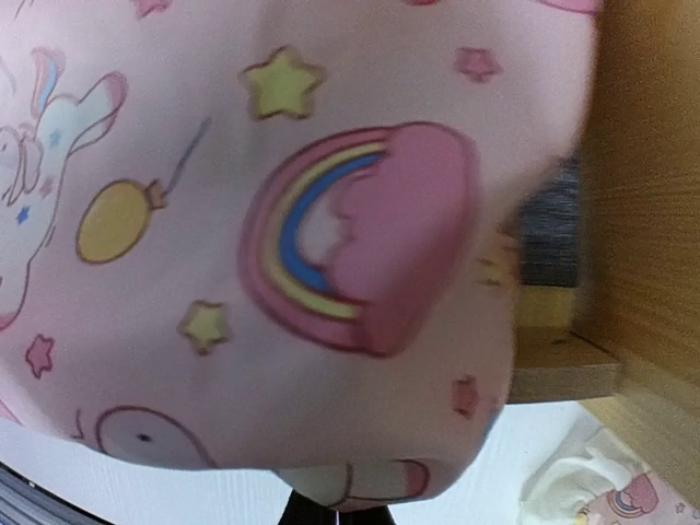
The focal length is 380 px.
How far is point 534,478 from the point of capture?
0.18 metres

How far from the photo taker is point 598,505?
0.15 m

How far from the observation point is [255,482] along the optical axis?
0.20 m

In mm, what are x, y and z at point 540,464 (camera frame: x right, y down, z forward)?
(118, 119, 180)

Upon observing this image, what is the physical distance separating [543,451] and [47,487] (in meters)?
0.39

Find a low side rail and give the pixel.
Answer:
[558,366]

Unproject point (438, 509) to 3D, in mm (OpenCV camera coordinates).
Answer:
(57, 147, 187)

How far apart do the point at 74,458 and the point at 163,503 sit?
0.08m

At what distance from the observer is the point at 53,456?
214mm

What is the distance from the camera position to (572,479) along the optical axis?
6.49 inches

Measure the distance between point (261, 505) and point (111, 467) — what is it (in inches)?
4.57

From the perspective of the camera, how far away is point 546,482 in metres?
0.17

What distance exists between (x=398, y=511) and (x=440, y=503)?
0.083 ft

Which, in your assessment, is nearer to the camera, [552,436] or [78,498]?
[552,436]

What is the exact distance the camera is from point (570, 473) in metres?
0.17

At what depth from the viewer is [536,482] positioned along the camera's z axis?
0.17 meters
